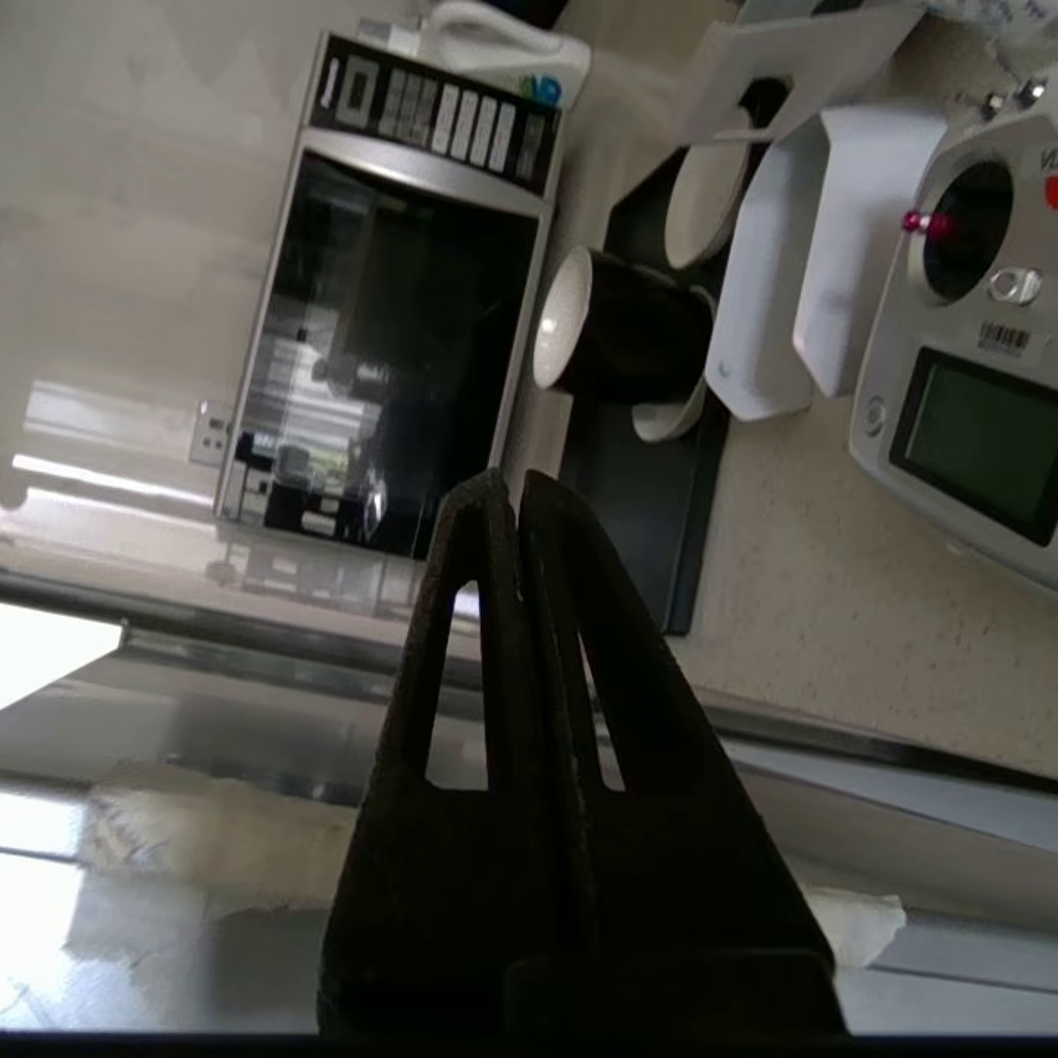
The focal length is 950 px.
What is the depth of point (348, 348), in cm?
101.3
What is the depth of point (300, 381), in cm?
101.0
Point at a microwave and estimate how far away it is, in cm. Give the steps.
Pixel: (388, 343)
Edges: (341, 541), (451, 75)
Apparent size = sqrt((451 - 341)^2 + (541 - 75)^2) = 479 px
Actual size ≈ 50.7 cm
Depth = focal length * actual size / apparent size = 950 * 50.7 / 479 = 100.6 cm
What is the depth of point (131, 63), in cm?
141.5
